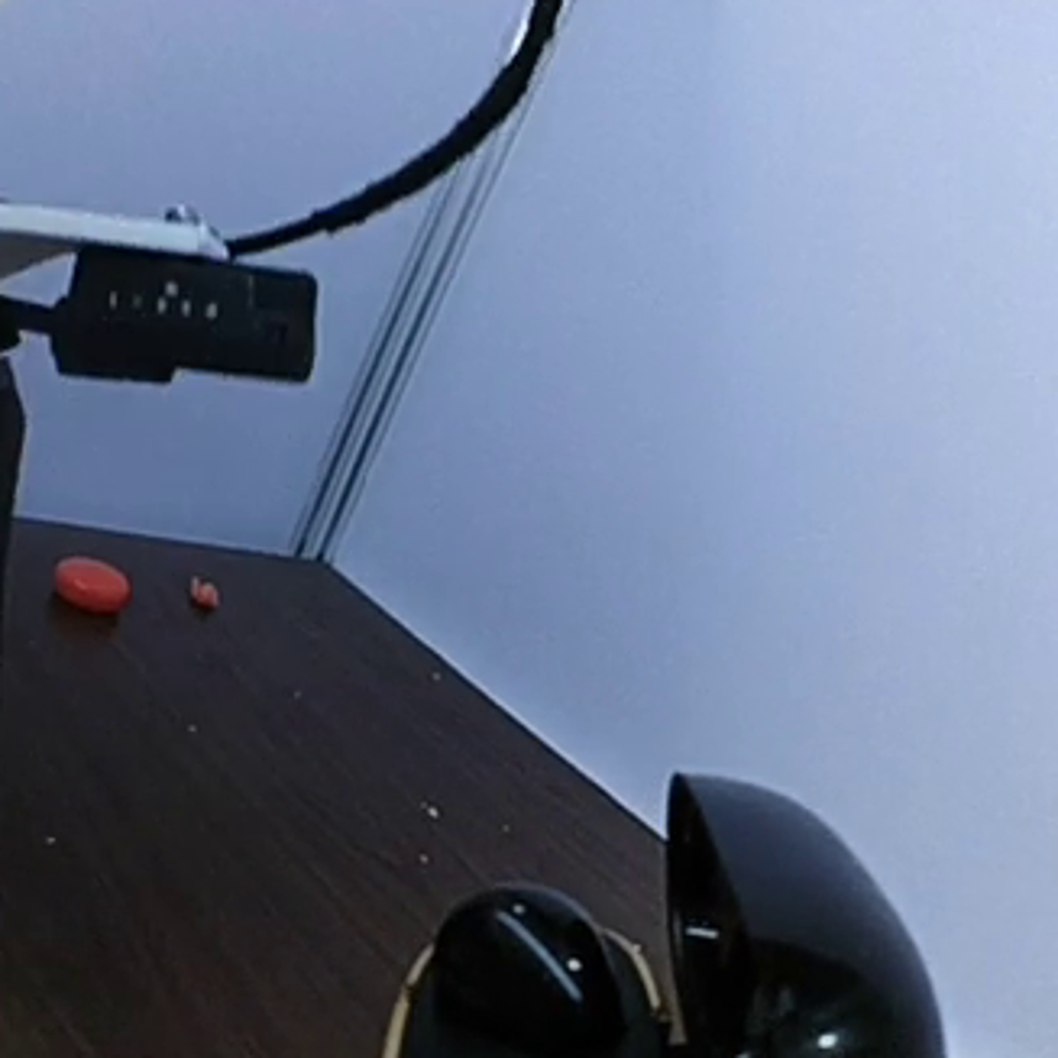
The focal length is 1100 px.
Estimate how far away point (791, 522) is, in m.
0.71
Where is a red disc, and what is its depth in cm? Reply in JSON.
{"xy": [88, 584], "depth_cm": 65.0}
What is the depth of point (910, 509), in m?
0.66
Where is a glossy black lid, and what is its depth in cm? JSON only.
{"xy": [800, 978], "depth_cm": 7.2}
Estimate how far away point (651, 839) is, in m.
0.70
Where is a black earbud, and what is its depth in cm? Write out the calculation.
Location: (519, 962)
Opposite edges: (435, 972), (613, 972)
Span in pixels = 613 - 435 = 178 px
Physical span ≈ 1.5 cm
Depth = focal length * physical span / span in pixels = 1100 * 1.5 / 178 = 9.3 cm
